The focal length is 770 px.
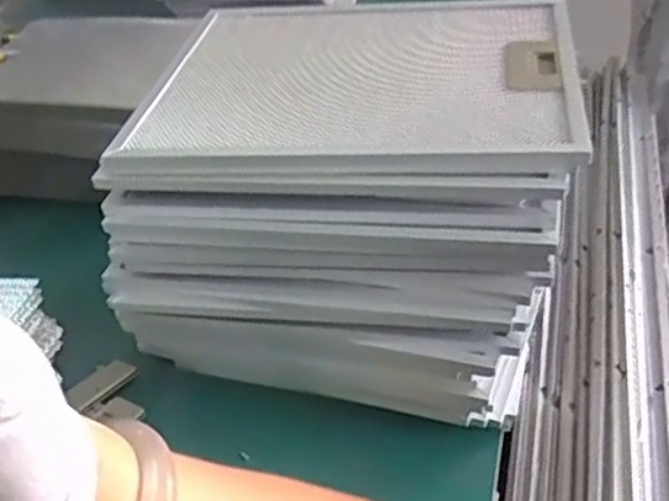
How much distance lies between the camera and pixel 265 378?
2.391 feet

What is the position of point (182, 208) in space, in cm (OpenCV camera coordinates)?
(-11.4, -3.1, 58.0)

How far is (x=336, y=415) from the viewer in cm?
68.8

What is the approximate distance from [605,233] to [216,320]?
0.68m

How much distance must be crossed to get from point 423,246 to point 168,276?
0.703 ft

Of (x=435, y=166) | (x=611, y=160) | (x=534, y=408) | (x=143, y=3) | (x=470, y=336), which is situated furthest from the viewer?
(x=143, y=3)

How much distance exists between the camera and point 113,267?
636 mm

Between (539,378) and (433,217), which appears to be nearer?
(433,217)

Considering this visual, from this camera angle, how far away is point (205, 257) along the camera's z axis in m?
0.60

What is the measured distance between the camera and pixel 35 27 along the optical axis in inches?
45.91

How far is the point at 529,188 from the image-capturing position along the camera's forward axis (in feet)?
1.65

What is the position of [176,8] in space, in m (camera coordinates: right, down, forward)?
(-0.315, -0.484, 1.557)

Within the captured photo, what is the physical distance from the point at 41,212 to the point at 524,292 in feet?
2.52

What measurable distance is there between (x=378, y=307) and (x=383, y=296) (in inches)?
0.42

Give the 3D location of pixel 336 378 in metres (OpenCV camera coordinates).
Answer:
(0.002, 0.113, 0.672)

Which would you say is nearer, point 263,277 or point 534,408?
point 263,277

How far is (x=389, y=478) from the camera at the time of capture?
0.66 m

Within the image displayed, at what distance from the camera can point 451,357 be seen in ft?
1.95

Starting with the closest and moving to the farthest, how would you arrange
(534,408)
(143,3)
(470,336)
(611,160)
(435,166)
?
(435,166) < (470,336) < (534,408) < (611,160) < (143,3)

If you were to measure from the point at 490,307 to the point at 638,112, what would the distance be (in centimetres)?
98.8

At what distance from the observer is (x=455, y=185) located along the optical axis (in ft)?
1.71

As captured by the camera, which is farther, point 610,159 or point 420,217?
point 610,159

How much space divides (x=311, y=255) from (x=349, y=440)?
0.633ft
